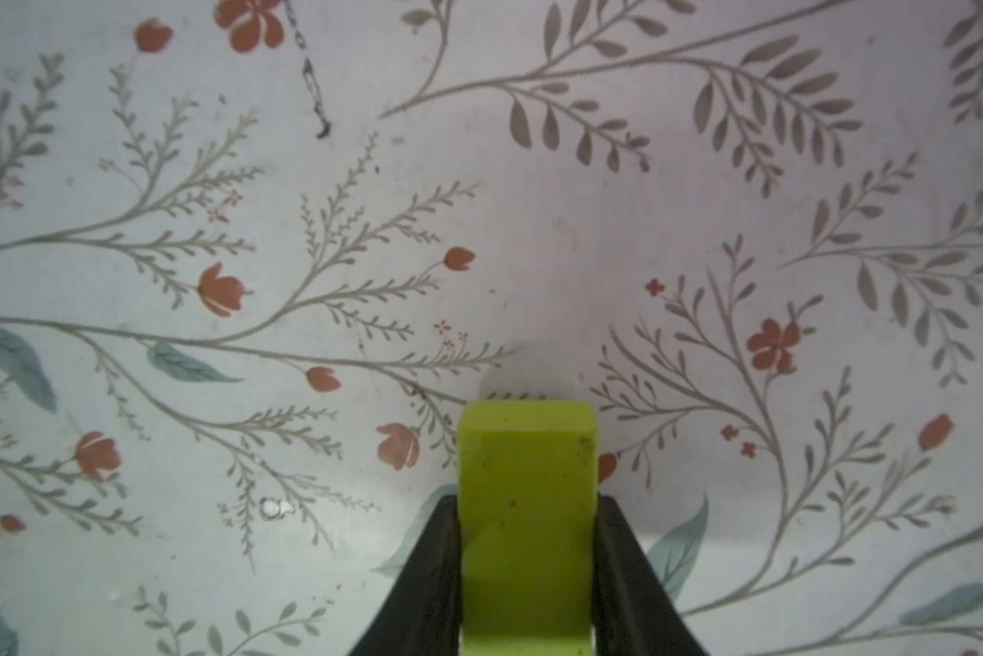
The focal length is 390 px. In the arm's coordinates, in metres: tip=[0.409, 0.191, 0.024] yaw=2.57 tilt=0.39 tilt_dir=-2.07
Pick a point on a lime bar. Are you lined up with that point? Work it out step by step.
Lime bar: at (526, 443)
Where the gripper would land: (524, 520)
Error right in the picture ≈ 0.000 m
Error up in the picture ≈ 0.022 m
Picture right, in the arm's axes = (cos(yaw), sin(yaw)) = (cos(2.57), sin(2.57)) = (-0.841, 0.541)
Picture up, in the arm's axes = (-sin(yaw), cos(yaw)) = (-0.541, -0.841)
Move = error right × picture right + error up × picture up = 0.000 × (-0.841, 0.541) + 0.022 × (-0.541, -0.841) = (-0.012, -0.019) m
Target = tip + move = (0.409, 0.191) + (-0.012, -0.019) = (0.397, 0.172) m
Distance to move = √((-0.012)² + (-0.019)²) = 0.022 m
Lined up (within 0.02 m)? 0.022 ≥ 0.02, so no
